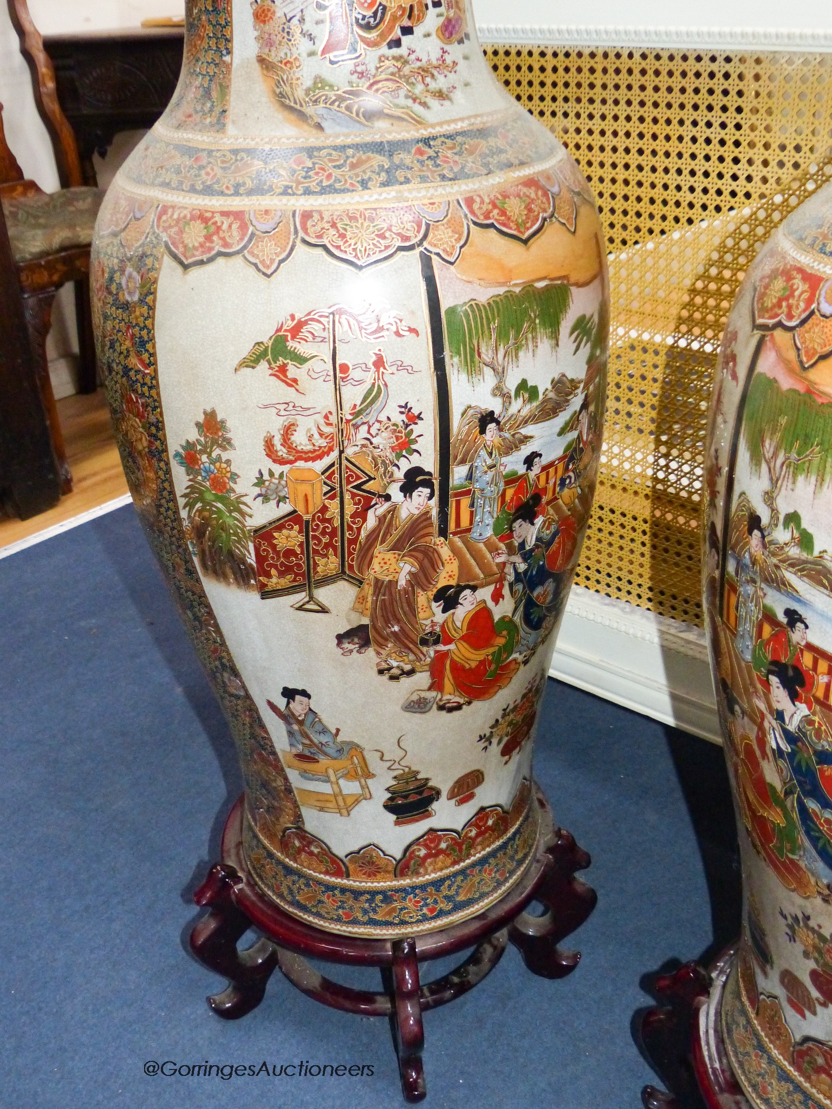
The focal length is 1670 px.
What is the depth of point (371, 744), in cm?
150.9
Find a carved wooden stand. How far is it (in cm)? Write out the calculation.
Location: (387, 954)
Edges: (197, 957), (584, 920)
Span in pixels = √((584 − 197)² + (957 − 920)²) = 389 px
Actual span ≈ 39.0 cm
Depth = focal length × actual span ÷ span in pixels = 1670 × 39.0 ÷ 389 = 167.4 cm
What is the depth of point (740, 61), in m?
1.660
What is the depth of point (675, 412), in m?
1.888
